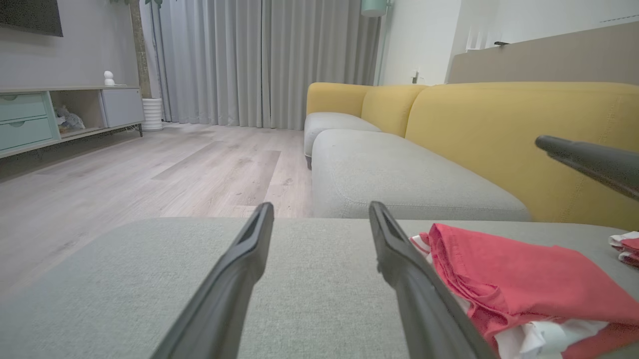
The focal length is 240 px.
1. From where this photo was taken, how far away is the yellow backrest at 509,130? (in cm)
79.1
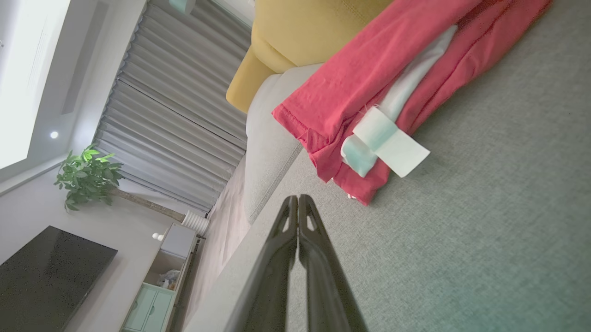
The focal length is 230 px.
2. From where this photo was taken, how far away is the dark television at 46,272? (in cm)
192.7
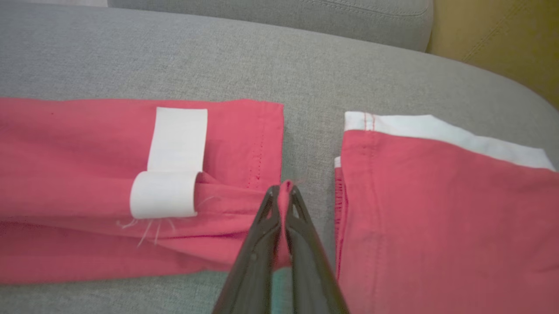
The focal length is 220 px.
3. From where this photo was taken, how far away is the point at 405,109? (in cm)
18.4
